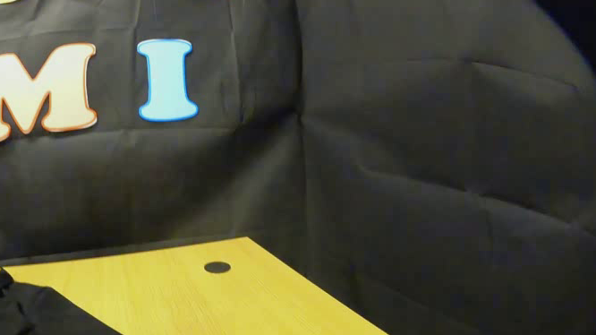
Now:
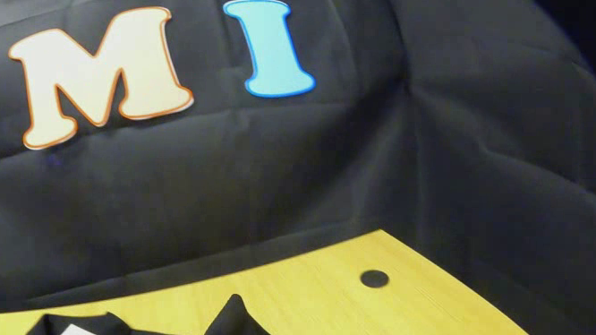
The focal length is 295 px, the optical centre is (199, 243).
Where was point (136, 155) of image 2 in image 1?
[48, 158]
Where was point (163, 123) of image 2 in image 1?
[72, 135]
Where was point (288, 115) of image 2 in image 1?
[171, 136]
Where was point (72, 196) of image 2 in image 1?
out of view
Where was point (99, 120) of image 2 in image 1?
[26, 129]
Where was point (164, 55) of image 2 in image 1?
[82, 83]
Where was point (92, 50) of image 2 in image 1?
[33, 74]
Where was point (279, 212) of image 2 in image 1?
[158, 217]
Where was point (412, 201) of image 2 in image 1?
[299, 220]
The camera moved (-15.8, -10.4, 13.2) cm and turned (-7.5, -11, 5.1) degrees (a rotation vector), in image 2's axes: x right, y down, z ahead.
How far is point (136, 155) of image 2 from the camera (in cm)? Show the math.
In image 1: (48, 158)
Lens distortion: too large to triangulate
Estimated depth ~ 54.2 cm
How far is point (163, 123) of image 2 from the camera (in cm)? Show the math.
In image 1: (72, 135)
Lens distortion: too large to triangulate
Estimated depth ~ 52.6 cm
